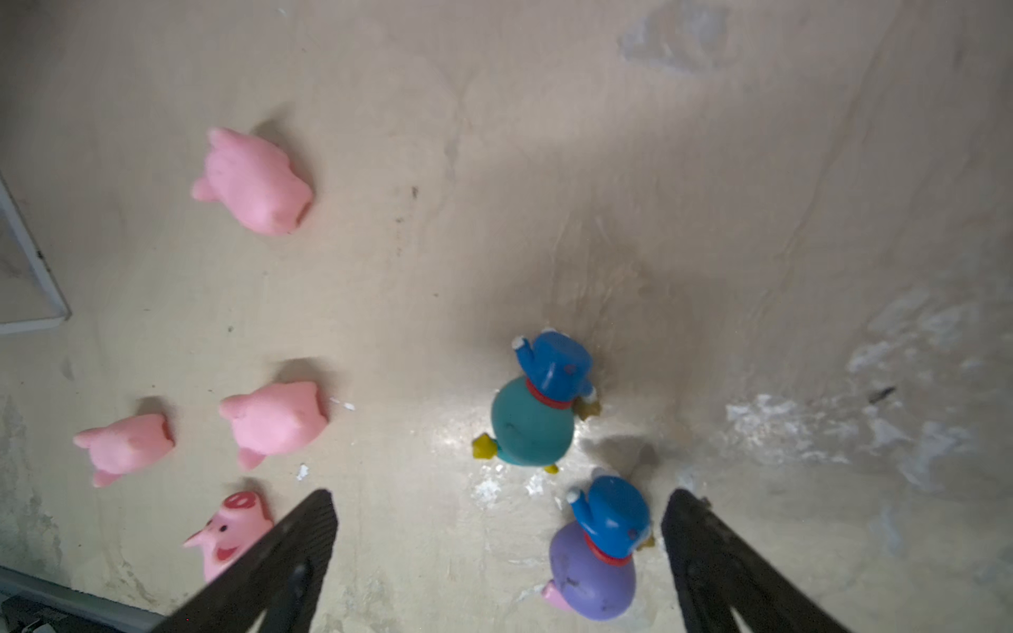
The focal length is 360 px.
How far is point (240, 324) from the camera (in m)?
0.191
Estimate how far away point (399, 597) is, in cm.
17.8
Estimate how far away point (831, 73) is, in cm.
9.8
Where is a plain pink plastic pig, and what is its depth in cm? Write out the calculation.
Pixel: (248, 179)
Edge pixels: (233, 214), (272, 144)
Size in the image = √((272 − 233)² + (214 − 144)²) = 80 px
True size ≈ 3.2 cm
Distance = focal length × true size / size in the image = 360 × 3.2 / 80 = 14.4 cm
